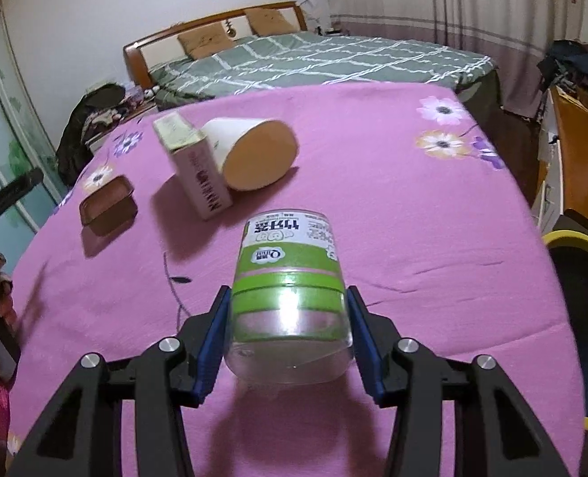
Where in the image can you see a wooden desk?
(581, 148)

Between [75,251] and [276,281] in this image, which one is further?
[75,251]

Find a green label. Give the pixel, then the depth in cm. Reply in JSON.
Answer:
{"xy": [288, 286], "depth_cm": 9.8}

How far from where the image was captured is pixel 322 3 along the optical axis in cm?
245.7

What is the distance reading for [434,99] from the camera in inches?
12.74

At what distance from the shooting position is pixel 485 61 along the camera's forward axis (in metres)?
1.22

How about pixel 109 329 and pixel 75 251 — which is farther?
pixel 75 251

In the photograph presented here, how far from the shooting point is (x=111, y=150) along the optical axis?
405 millimetres

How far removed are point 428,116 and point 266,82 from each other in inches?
42.75

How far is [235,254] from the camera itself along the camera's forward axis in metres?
0.20

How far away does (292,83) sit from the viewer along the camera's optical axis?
1.08 meters

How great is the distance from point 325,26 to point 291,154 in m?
3.60

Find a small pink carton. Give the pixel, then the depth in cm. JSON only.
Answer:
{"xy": [195, 168], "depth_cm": 20.1}

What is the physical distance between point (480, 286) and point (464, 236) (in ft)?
0.15

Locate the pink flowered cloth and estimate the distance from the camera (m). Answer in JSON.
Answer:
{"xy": [402, 210], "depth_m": 0.206}

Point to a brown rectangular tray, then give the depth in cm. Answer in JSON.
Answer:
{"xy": [109, 206], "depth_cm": 23.9}

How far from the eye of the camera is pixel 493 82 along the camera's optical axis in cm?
125.7

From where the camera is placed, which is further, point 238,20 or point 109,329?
point 238,20

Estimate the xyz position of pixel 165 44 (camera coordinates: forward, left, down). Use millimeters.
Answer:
(1690, 1081, -1633)

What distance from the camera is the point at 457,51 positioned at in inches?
55.38

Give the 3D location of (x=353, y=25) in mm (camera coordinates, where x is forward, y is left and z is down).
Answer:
(2540, -753, -2599)

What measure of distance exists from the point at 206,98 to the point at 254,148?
4.211ft
